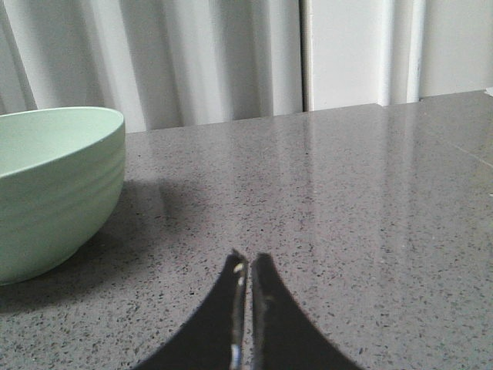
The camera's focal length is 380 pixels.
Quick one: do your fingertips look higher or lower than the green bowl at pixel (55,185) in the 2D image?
Lower
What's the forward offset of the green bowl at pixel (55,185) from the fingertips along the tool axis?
4.4 inches
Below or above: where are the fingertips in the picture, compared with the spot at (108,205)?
Below
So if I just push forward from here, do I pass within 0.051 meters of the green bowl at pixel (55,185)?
Nope
